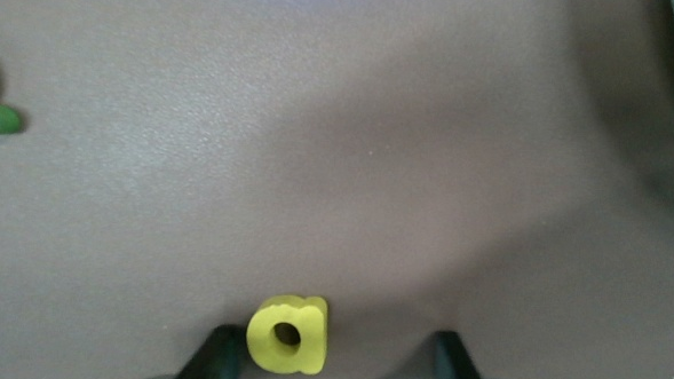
Question: The arm nudges the yellow letter at 288,334 directly toward the dark green letter at 7,119. In which image direction does the yellow letter at 288,334 move, right or left?
Answer: Left.

Question: Numbering them 1 and 2 from the left in this photo, which gets number 1, the yellow letter at 288,334 or the dark green letter at 7,119?
Answer: The dark green letter.

